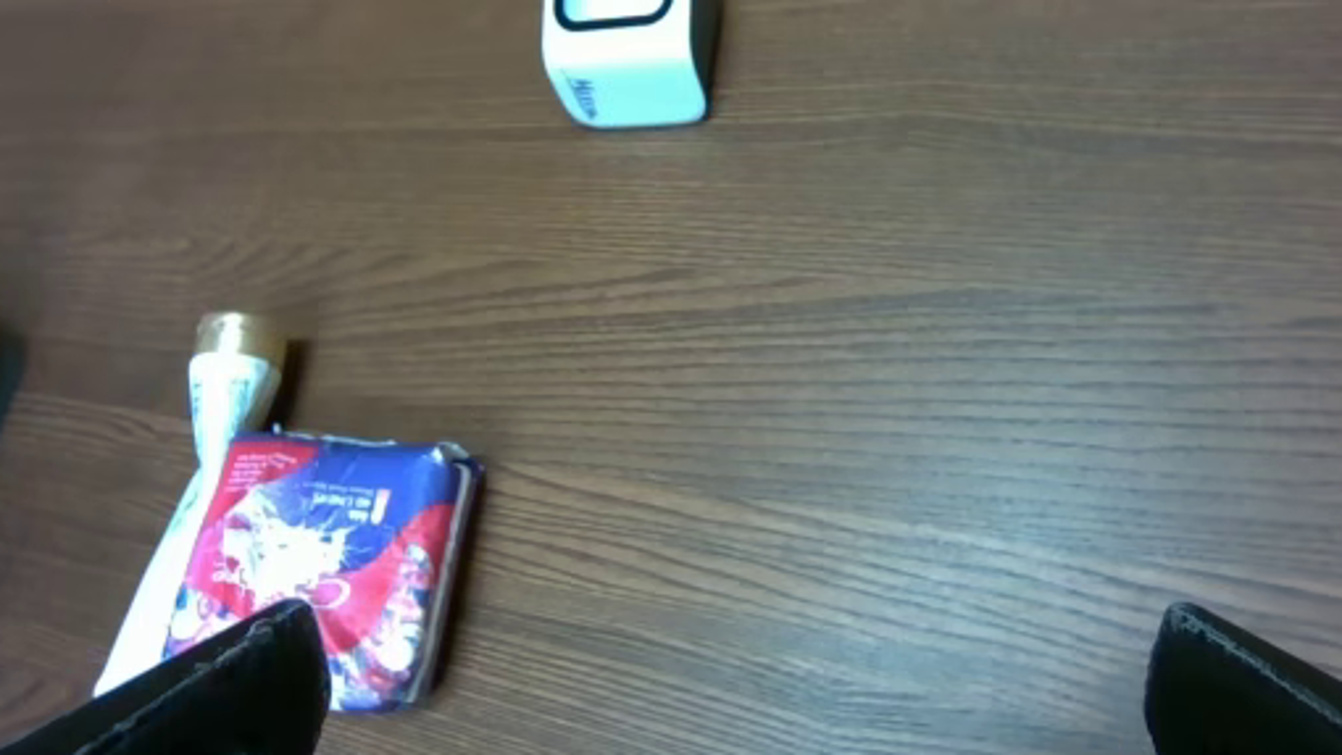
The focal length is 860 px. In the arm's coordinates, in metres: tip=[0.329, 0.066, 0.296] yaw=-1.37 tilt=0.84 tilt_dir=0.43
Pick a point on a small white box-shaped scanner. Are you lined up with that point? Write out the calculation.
Small white box-shaped scanner: at (630, 17)
Where the gripper would land if lowered straight down: (908, 671)
Offset right in the image ≈ -0.122 m
Offset up in the image ≈ 0.332 m
Image right, in the arm's axes = (cos(yaw), sin(yaw)) = (cos(-1.37), sin(-1.37)) = (0.199, -0.980)
Image up, in the arm's axes = (-sin(yaw), cos(yaw)) = (0.980, 0.199)
Move = offset right × image right + offset up × image up = -0.122 × (0.199, -0.980) + 0.332 × (0.980, 0.199) = (0.301, 0.186) m
New position = tip + move = (0.329, 0.066) + (0.301, 0.186) = (0.630, 0.252) m
Length of the move = √(0.301² + 0.186²) = 0.354 m
Lined up (within 0.02 m)? 0.354 ≥ 0.02, so no
